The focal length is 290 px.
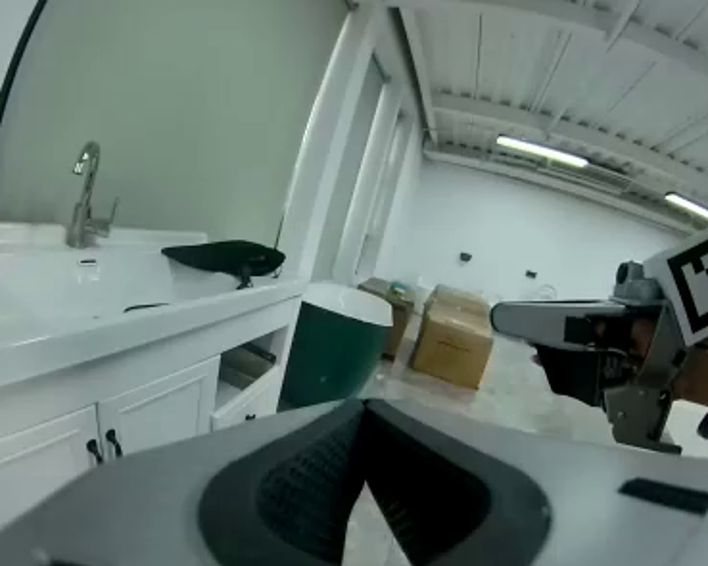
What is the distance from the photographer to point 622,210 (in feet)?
12.177

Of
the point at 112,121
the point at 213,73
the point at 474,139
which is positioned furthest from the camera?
the point at 474,139

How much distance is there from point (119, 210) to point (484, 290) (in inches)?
189.97

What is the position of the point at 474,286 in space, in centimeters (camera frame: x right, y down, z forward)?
(201.6, 8.2, 463.8)

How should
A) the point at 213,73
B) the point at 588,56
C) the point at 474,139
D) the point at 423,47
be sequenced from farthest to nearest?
the point at 474,139 > the point at 423,47 > the point at 588,56 > the point at 213,73

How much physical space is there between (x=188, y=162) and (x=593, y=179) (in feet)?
16.118

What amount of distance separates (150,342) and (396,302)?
2.052 meters

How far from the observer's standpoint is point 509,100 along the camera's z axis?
2.742 m

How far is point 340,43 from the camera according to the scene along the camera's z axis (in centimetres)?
163.9

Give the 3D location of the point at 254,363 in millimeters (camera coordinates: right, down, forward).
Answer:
(-337, 276, 950)

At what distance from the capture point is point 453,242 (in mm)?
4639

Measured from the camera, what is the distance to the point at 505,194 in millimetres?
4299

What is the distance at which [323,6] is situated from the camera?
1363 mm

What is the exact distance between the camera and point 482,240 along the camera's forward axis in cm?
450.4

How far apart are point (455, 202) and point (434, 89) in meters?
1.954

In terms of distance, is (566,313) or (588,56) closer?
(566,313)

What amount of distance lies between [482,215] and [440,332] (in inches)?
112.58

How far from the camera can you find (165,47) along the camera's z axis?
2.342 feet

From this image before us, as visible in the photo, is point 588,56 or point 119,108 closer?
point 119,108

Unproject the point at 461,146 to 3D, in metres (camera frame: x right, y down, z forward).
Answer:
(1.742, -2.193, 4.224)

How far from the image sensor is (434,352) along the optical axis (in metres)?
2.520

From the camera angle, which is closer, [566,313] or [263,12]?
[566,313]

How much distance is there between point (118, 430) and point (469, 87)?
3.830m
